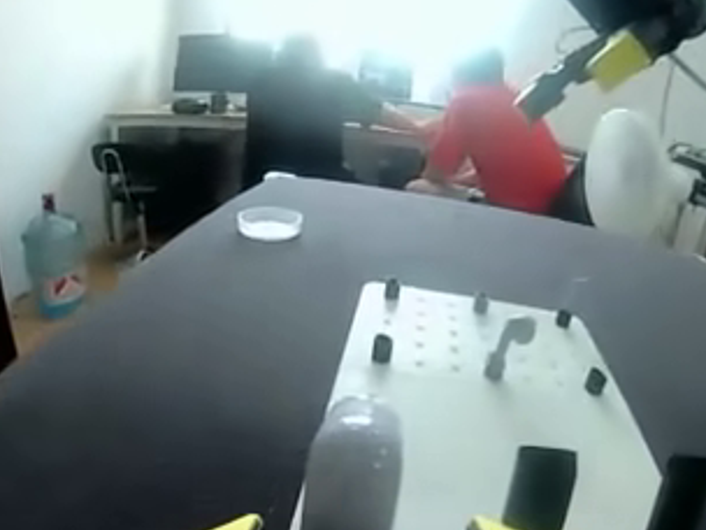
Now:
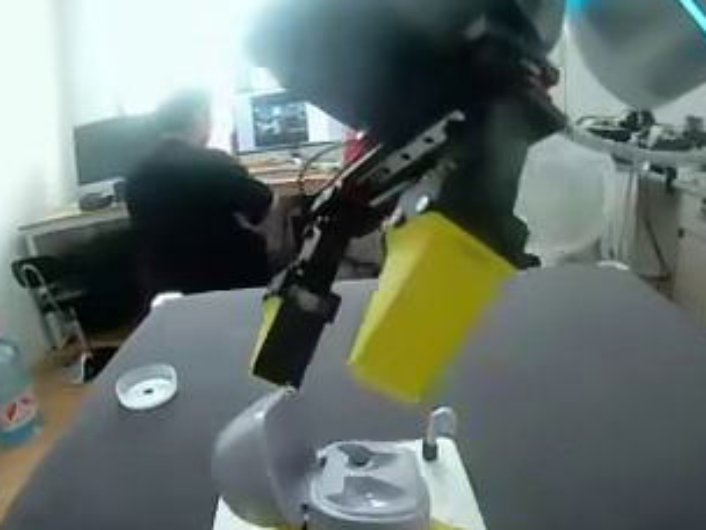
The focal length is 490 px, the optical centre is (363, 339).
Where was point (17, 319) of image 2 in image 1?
[84, 202]
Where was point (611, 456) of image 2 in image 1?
[705, 373]
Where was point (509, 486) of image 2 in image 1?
[623, 366]
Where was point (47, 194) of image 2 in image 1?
[140, 91]
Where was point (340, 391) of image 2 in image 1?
[461, 267]
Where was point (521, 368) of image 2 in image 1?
[623, 295]
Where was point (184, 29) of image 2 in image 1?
out of view
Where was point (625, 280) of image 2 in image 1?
out of view
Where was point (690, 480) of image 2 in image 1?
out of view
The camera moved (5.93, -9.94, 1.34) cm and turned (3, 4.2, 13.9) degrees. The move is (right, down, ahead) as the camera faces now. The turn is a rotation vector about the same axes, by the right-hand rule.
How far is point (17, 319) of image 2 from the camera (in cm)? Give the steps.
In image 1: (84, 202)
Lens distortion: too large to triangulate
Depth by eye ≈ 197.7 cm
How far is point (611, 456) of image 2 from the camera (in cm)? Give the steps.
In image 1: (705, 373)
Lens distortion: too large to triangulate
Depth by eye ≈ 30.2 cm
